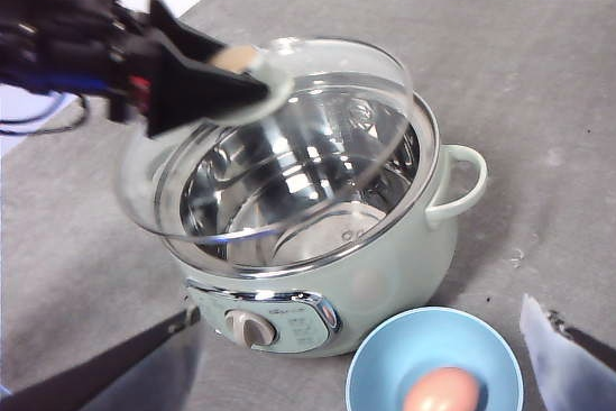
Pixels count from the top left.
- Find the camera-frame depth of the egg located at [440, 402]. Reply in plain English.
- Along the camera's viewing axis, the egg located at [440, 402] is 35.4 cm out.
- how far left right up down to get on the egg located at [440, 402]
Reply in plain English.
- Aligning the claw with the egg located at [440, 402] in the gripper's own frame takes 5.1 cm right and 17.3 cm down.
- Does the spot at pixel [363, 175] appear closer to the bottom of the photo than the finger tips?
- No.
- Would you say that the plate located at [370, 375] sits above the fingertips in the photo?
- No.
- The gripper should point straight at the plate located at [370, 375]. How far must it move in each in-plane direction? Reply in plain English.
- The planar move that aligns the end effector with the plate located at [370, 375] is 0.3 cm right and 17.3 cm down.
